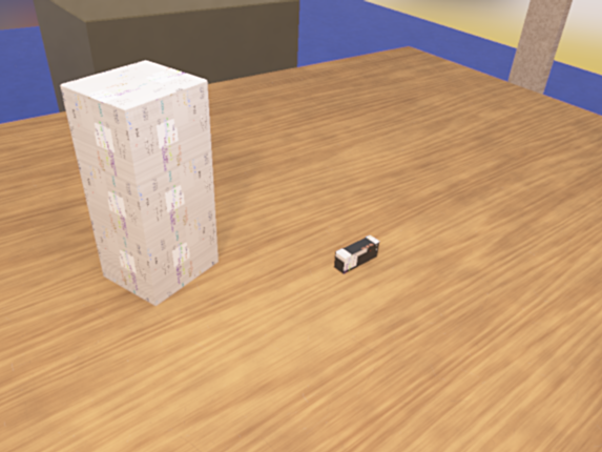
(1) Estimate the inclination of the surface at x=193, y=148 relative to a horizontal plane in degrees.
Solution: Roughly 90 degrees.
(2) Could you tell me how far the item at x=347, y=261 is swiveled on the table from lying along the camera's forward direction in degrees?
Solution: Roughly 49 degrees.
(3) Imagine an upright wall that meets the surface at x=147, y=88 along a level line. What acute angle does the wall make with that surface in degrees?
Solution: Roughly 90 degrees.
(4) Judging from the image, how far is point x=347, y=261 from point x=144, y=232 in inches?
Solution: Roughly 8.2 inches.
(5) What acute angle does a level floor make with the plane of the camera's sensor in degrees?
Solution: Roughly 56 degrees.
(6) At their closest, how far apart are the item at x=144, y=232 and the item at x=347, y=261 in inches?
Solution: Roughly 4.9 inches.
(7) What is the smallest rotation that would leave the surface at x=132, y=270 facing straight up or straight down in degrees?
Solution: Roughly 90 degrees.
